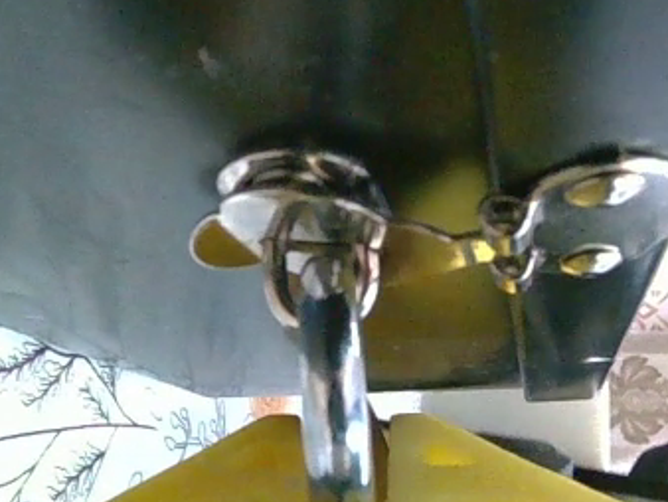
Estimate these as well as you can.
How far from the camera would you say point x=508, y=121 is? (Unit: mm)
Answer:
Roughly 60 millimeters from the viewpoint.
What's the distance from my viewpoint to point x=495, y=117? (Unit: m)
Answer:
0.060 meters from the camera.
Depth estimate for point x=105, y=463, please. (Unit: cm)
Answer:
Close to 16.2 centimeters.
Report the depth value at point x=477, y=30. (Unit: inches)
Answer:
Point x=477, y=30 sits about 2.0 inches away.
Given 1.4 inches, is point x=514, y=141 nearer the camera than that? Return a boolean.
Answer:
False
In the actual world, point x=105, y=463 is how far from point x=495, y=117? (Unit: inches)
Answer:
Roughly 5.1 inches.
